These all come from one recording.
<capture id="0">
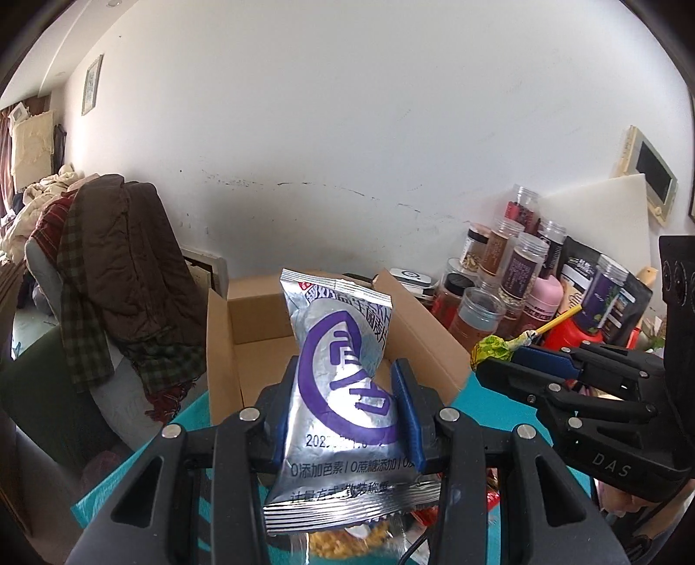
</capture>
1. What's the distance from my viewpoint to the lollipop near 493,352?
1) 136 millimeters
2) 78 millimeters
1
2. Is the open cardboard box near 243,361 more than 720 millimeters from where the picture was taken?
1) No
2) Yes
1
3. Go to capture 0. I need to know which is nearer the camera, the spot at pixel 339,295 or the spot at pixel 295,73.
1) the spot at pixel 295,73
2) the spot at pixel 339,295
2
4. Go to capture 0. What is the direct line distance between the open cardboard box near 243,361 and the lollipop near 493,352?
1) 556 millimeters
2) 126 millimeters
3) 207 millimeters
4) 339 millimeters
4
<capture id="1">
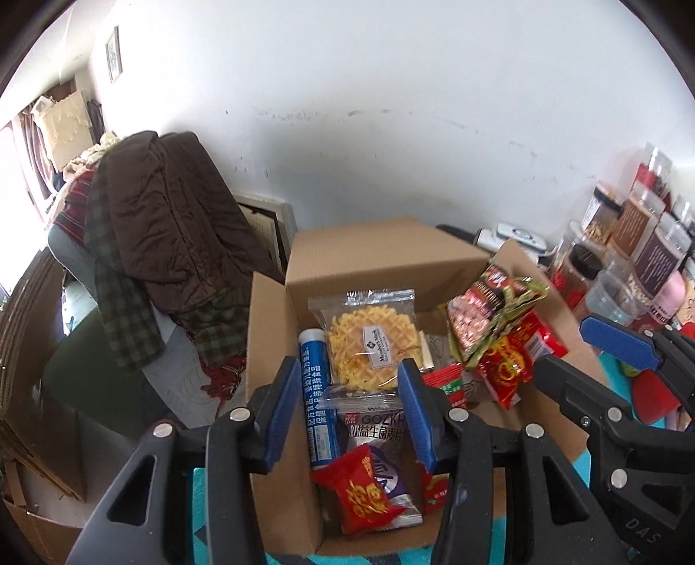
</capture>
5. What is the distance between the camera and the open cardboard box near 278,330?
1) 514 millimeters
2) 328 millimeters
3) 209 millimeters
3
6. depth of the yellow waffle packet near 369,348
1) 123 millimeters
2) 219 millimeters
2
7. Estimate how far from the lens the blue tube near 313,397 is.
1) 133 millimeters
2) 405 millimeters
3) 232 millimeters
3
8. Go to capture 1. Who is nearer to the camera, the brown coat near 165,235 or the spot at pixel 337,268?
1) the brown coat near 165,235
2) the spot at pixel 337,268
2
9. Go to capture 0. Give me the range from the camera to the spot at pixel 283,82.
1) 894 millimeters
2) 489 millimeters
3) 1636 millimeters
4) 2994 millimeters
2
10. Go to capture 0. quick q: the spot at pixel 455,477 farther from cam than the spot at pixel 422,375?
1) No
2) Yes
1
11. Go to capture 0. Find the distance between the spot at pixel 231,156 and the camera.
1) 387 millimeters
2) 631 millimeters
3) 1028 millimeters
2
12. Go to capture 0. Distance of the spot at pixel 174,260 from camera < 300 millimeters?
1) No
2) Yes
1
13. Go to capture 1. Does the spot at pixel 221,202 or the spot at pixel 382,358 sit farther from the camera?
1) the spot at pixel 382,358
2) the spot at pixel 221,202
2
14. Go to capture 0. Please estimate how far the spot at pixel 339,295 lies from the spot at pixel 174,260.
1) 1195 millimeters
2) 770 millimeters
2
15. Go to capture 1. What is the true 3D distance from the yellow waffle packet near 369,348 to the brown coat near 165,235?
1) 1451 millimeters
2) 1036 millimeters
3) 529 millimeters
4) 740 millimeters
3
